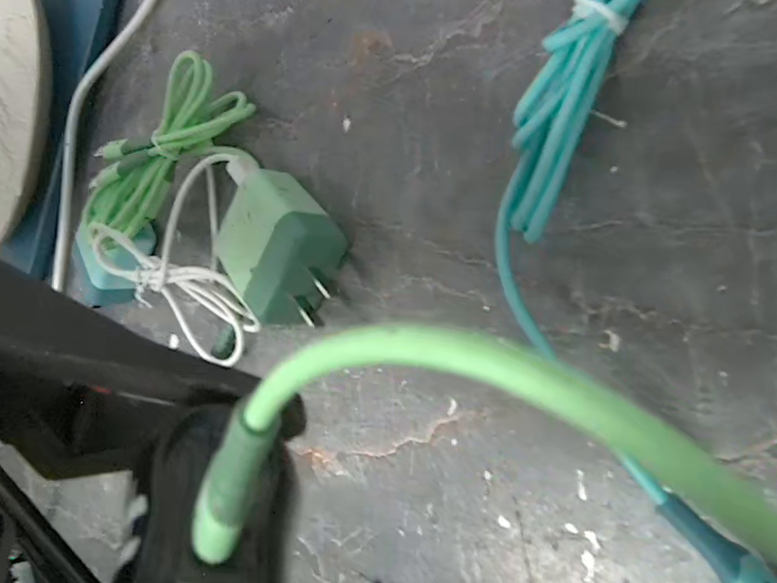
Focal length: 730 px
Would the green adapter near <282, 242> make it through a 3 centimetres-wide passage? no
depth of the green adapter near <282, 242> 10.5 inches
